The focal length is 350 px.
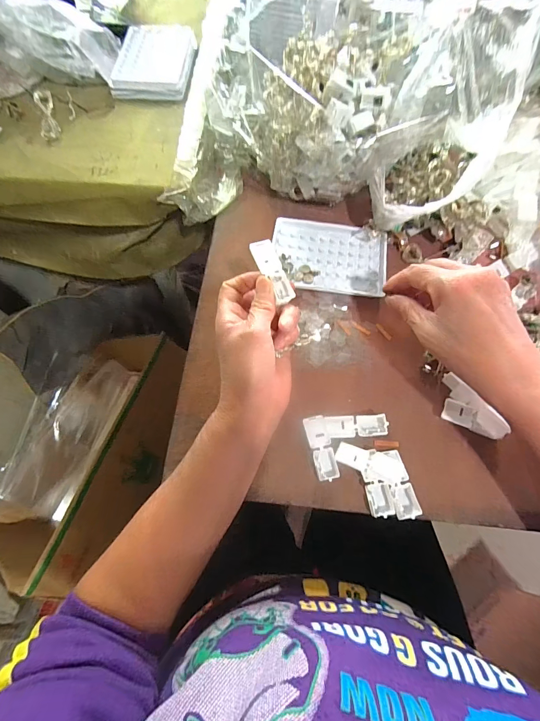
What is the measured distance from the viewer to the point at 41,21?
42.0 centimetres

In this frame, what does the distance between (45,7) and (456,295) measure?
22.84 inches

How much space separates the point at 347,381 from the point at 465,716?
0.23 metres

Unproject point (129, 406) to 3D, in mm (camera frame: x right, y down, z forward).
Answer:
(-232, 76, 573)

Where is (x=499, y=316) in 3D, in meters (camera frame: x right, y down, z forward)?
(0.160, -0.031, 0.242)

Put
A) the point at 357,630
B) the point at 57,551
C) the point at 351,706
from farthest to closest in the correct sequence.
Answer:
the point at 57,551, the point at 357,630, the point at 351,706

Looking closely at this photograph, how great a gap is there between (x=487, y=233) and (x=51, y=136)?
53.3 centimetres

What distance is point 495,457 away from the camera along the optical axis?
1.034ft

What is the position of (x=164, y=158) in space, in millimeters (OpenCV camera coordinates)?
(-126, -241, 415)

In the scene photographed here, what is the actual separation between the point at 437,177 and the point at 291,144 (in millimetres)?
159

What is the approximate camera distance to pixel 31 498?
2.423ft

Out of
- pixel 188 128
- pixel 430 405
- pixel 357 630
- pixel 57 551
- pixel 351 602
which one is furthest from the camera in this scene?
pixel 57 551

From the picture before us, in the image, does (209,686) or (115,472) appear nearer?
(209,686)

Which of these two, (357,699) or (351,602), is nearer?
(357,699)

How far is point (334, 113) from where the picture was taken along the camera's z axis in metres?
0.34

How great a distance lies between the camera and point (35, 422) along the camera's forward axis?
752mm

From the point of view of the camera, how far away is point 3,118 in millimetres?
455

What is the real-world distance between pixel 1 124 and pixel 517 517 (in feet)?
2.39

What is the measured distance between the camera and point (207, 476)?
0.26 metres

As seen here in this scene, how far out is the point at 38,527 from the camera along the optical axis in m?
0.75

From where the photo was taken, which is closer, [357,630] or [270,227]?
[357,630]

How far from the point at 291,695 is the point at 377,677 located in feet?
0.20

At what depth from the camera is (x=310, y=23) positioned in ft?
1.25
